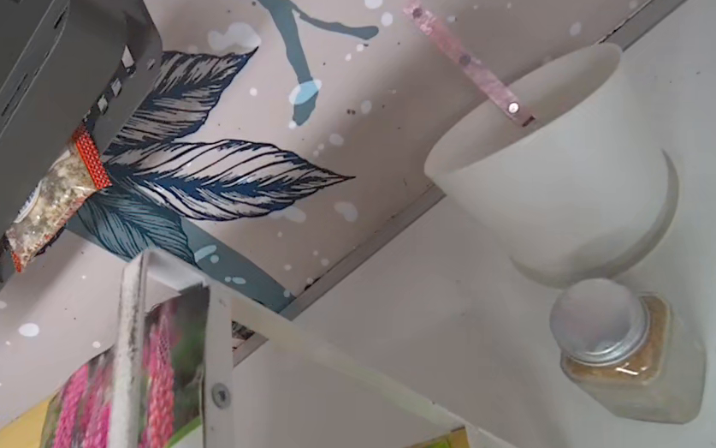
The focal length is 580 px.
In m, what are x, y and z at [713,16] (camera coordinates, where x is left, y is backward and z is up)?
(-0.243, -0.517, 0.130)

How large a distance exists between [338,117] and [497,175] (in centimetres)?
25.9

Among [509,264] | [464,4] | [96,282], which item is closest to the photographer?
[509,264]

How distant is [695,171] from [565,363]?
0.183m

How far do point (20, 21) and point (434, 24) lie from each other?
0.285 meters

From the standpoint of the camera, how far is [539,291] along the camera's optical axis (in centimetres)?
49.2

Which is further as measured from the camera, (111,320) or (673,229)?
(111,320)

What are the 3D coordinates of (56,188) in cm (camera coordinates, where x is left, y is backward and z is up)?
(17.6, -31.3, 2.1)

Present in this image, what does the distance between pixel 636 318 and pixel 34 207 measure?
33.5 centimetres

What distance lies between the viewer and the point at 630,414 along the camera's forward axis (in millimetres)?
397

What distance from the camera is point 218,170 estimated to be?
57.2 cm

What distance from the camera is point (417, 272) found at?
0.566 metres

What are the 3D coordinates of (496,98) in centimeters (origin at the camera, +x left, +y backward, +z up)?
(-8.9, -45.6, 7.6)

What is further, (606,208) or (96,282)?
(96,282)

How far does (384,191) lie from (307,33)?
17.6 cm

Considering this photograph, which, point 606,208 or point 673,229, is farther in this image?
point 673,229

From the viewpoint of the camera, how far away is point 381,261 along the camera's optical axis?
23.56 inches

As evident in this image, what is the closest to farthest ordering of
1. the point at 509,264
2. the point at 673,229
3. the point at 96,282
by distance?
the point at 673,229 < the point at 509,264 < the point at 96,282

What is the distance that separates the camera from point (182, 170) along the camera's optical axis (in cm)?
55.9

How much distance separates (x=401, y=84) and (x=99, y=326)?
1.366 ft

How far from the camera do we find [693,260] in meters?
0.442

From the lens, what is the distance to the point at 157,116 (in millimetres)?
517

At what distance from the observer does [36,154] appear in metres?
0.300
